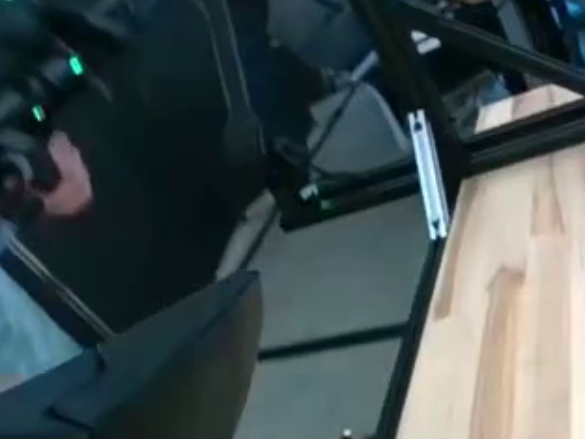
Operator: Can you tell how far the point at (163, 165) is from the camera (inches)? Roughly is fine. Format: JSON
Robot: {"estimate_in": 121}
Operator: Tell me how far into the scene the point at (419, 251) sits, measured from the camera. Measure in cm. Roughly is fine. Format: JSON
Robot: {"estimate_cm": 67}
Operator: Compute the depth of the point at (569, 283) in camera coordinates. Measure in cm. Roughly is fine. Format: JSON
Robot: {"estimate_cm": 50}
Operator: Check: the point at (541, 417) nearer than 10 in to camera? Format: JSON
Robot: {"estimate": false}
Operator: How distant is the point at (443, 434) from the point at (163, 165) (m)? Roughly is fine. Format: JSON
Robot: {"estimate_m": 2.74}
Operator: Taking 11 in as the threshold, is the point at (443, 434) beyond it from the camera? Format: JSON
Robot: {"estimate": true}
